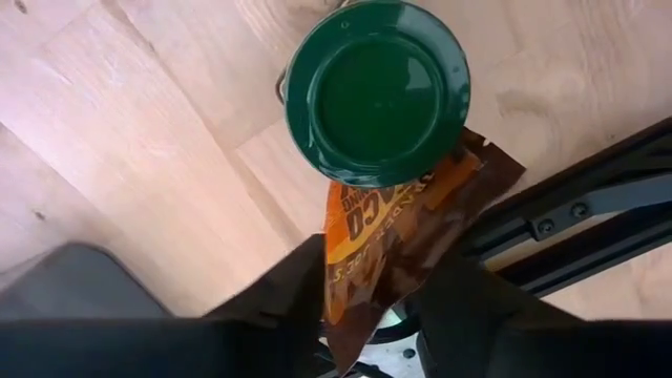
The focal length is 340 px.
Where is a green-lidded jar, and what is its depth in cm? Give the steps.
Position in the image: (376, 92)
Endpoints: (310, 161), (445, 26)
Span in pixels = sqrt((445 - 310)**2 + (161 - 26)**2) = 191 px
Physical span ~ 4.3 cm
Distance from the camera = focal length * physical span / span in pixels = 340 * 4.3 / 191 = 7.7 cm
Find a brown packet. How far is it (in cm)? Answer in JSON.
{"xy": [395, 225], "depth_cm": 9.7}
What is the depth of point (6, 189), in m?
0.196
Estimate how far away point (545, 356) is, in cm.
4.7
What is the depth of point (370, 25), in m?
0.072
